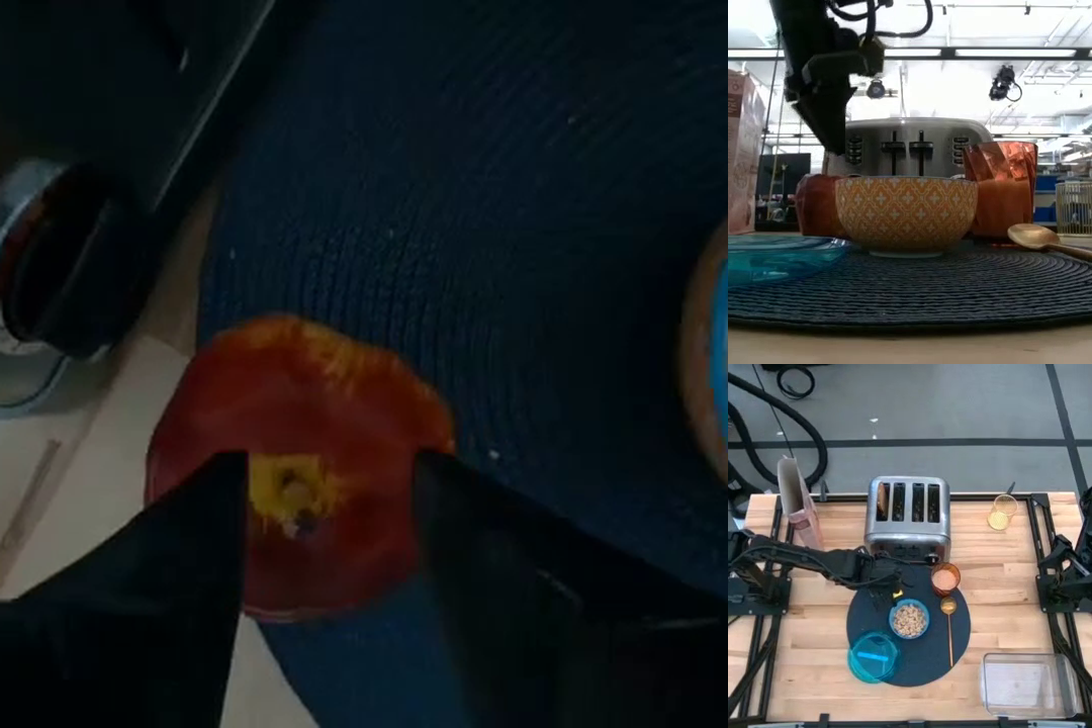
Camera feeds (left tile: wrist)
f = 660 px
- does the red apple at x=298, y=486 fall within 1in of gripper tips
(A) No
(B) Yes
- B
